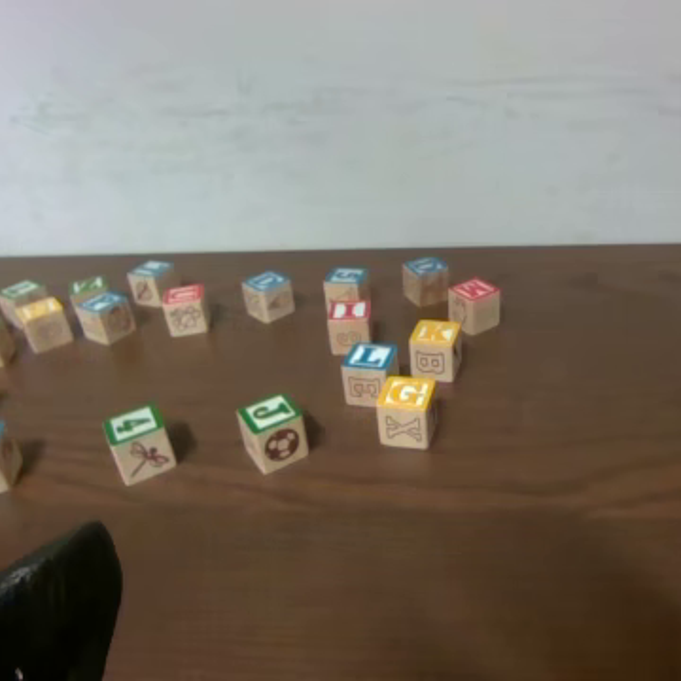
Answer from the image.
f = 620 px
how far r the fingers from the block at (271, 426)
Report lengths in cm. Format: JSON
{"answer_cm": 25.9}
